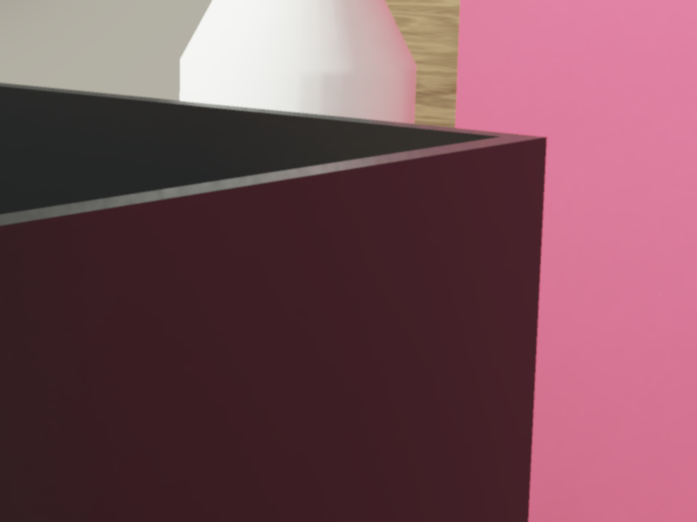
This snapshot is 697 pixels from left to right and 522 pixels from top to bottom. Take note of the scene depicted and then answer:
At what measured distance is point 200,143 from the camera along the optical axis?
2.056 feet

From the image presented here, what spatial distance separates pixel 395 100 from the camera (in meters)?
0.648

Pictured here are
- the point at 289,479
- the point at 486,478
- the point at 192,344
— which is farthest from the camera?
the point at 486,478

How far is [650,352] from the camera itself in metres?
0.946

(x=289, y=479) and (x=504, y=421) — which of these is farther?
(x=504, y=421)

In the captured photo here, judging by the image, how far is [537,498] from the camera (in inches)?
41.74

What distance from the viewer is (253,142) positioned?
24.14 inches

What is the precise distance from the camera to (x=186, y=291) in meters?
0.423

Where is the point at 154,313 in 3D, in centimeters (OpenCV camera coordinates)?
(-4.5, 1.2, 41.5)

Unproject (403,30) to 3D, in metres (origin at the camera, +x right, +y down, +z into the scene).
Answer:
(0.055, -0.228, 1.780)

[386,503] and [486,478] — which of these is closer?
[386,503]

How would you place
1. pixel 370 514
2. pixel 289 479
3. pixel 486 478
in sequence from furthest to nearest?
pixel 486 478 > pixel 370 514 > pixel 289 479

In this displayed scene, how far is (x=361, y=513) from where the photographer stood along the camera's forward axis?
499 millimetres

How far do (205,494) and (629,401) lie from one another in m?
0.559

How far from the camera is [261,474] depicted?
45.8cm

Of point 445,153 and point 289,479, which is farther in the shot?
point 445,153

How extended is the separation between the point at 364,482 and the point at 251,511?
0.051 meters

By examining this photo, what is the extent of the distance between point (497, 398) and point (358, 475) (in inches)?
2.97

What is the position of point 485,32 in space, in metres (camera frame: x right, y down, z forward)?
(0.083, -0.138, 1.089)

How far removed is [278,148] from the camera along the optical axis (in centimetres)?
60.8

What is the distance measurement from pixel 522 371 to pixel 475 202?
67 millimetres

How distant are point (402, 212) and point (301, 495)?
0.083 meters
